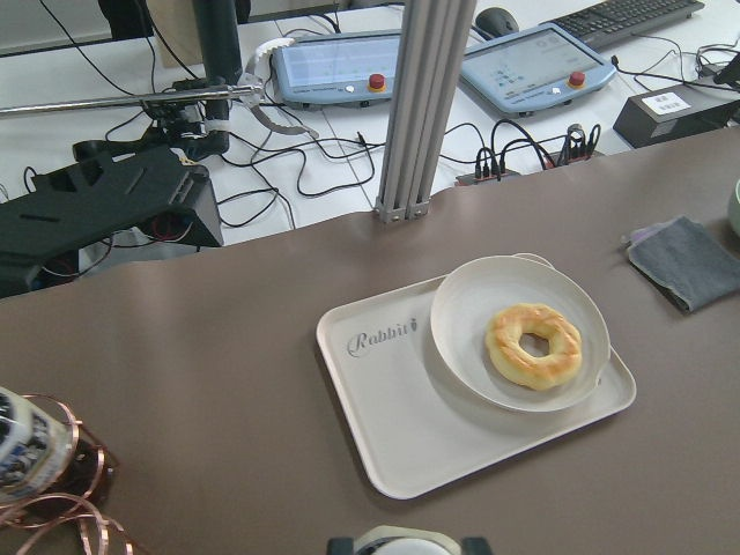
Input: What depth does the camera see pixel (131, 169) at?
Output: The depth is 70.4 centimetres.
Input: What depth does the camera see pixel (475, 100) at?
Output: The depth is 105.2 centimetres.
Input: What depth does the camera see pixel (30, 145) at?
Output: The depth is 89.5 centimetres.
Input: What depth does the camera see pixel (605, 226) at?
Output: The depth is 73.3 centimetres.
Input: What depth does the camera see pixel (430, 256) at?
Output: The depth is 67.9 centimetres.
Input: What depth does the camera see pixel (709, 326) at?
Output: The depth is 64.7 centimetres.
